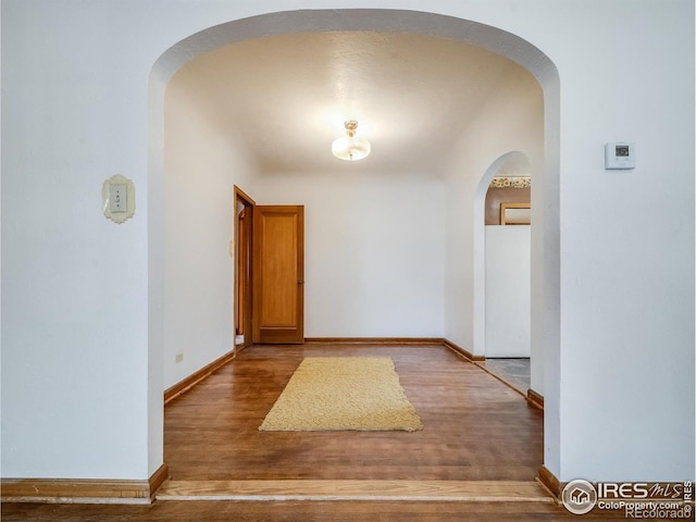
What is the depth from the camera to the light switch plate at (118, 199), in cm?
163.5
